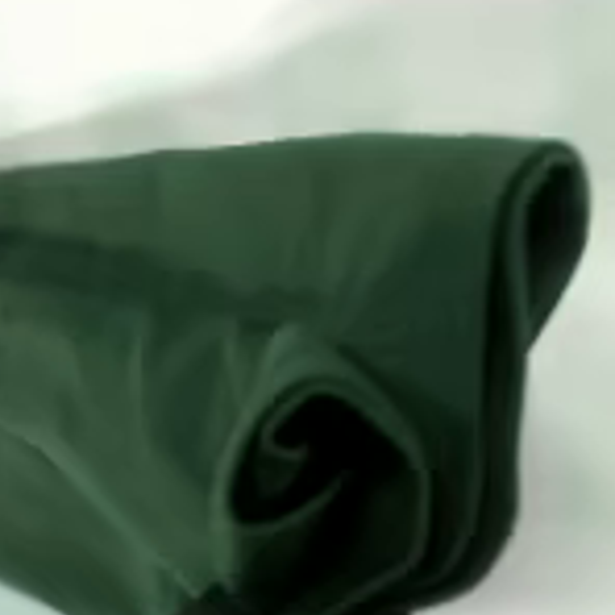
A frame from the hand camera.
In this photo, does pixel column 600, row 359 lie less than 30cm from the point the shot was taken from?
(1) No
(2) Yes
(2) Yes
